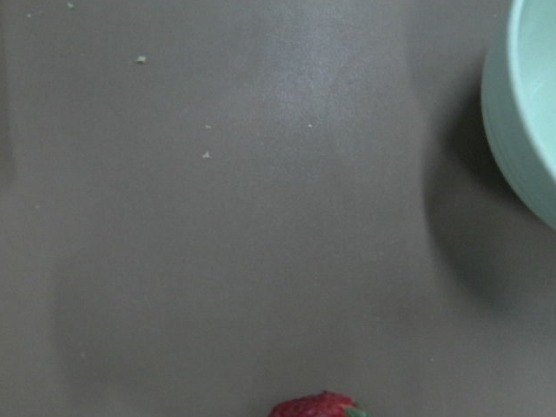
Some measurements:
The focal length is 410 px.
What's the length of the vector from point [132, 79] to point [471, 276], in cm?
roughly 16.8 centimetres
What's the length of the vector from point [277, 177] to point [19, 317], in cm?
roughly 11.8 centimetres
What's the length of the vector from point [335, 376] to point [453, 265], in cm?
roughly 6.7 centimetres
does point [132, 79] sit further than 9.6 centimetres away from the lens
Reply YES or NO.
YES
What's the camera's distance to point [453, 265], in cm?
Somewhere near 17.1 centimetres.
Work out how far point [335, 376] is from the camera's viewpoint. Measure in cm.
It's 16.3 centimetres away.
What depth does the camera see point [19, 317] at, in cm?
I'd say 16.3 centimetres.
